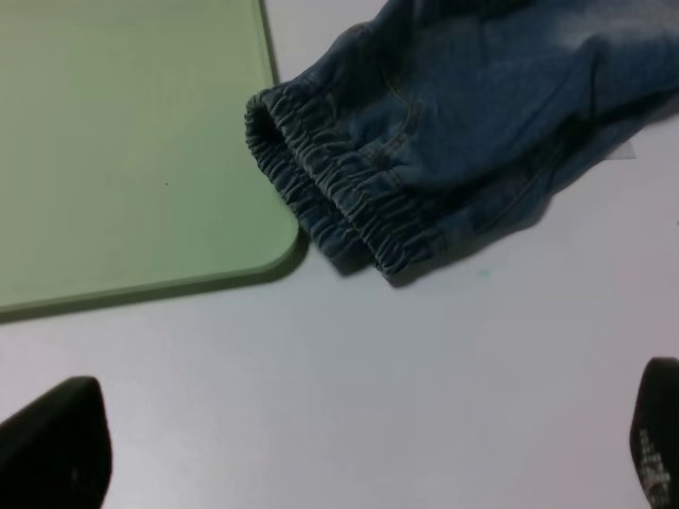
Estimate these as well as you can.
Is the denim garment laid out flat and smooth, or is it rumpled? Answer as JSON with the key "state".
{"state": "rumpled"}
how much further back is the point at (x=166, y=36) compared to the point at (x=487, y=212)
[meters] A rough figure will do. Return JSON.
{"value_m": 0.06}
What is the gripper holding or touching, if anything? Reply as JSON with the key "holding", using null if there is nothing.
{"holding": null}
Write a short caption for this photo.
Denim garment beside a green board
